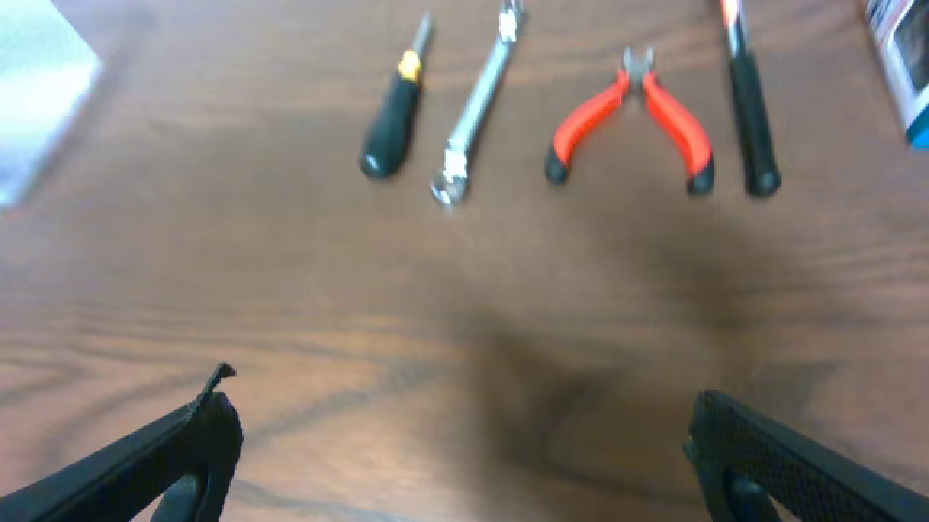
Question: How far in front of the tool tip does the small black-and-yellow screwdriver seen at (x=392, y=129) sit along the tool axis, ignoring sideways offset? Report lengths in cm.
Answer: 20.5 cm

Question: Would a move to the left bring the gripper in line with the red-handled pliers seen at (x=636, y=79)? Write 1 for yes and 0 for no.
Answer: 0

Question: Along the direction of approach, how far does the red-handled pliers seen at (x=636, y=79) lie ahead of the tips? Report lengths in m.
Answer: 0.216 m

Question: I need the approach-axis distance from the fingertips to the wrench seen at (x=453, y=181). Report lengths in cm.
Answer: 17.7 cm

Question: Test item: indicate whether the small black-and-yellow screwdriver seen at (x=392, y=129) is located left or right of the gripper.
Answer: Left

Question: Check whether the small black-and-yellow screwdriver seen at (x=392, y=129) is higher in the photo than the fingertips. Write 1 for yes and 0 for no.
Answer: 1

